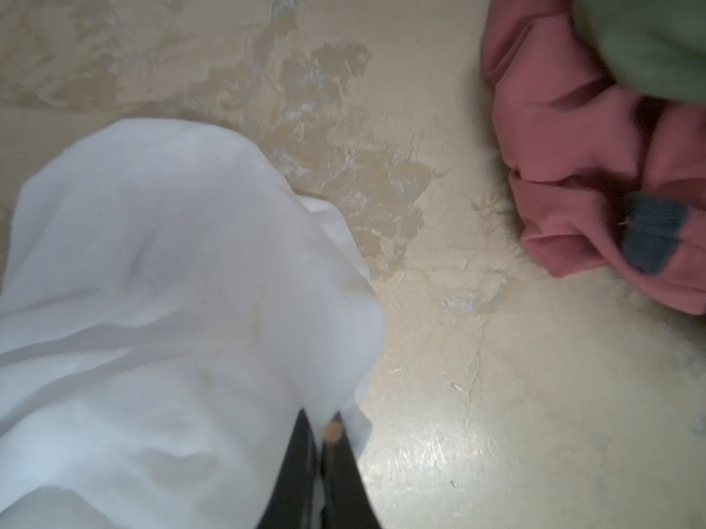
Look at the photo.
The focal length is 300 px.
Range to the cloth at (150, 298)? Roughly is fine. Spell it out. one hundred sixty millimetres
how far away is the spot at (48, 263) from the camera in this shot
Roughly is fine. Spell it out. one hundred fifty-one millimetres
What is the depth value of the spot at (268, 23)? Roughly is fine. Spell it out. one hundred eighty-five millimetres
